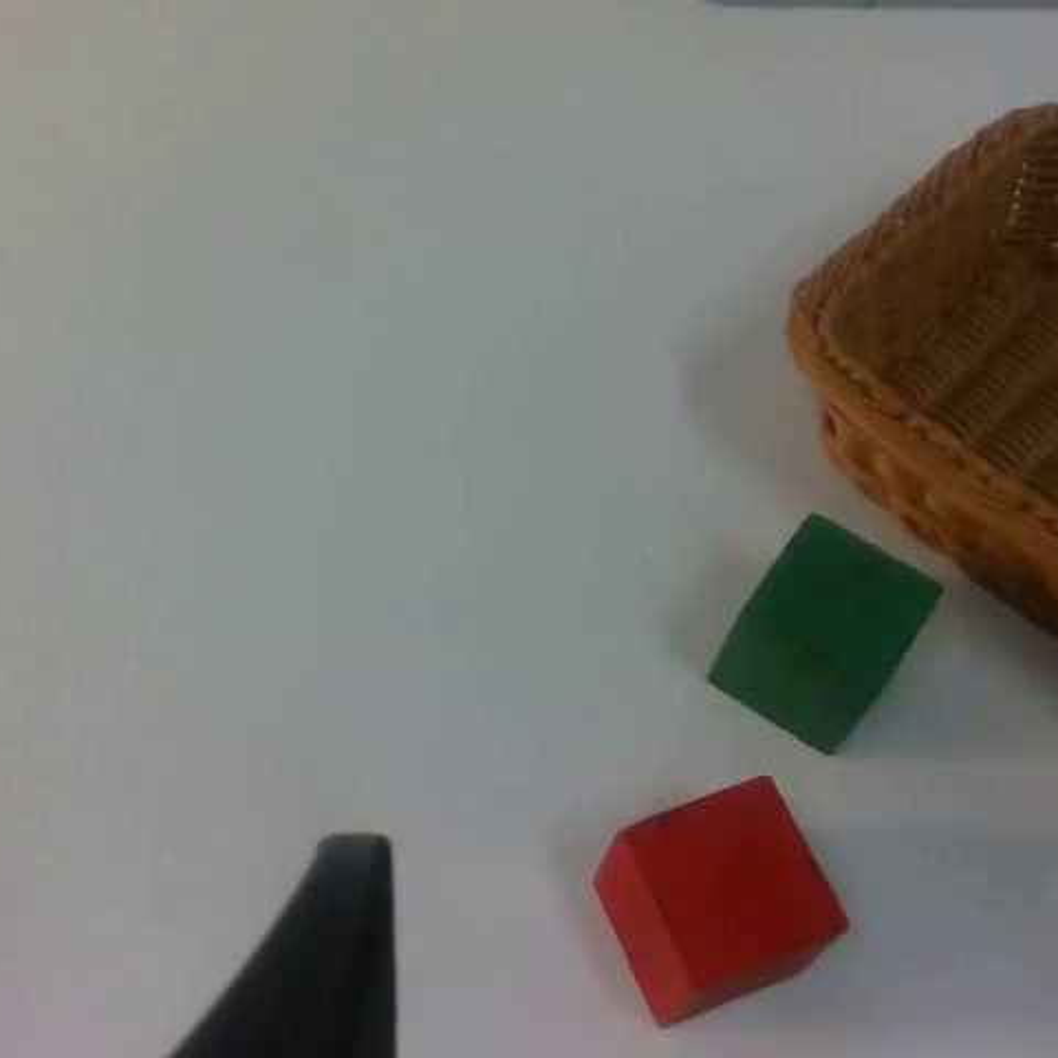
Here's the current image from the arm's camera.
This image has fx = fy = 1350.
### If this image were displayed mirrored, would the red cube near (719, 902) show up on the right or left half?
Left.

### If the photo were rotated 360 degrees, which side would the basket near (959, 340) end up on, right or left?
Right.

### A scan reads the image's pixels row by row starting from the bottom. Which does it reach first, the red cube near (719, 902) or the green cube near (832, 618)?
The red cube.

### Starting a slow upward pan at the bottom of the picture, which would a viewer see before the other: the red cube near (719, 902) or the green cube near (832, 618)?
The red cube.

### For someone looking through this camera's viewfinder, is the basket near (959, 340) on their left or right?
Right.

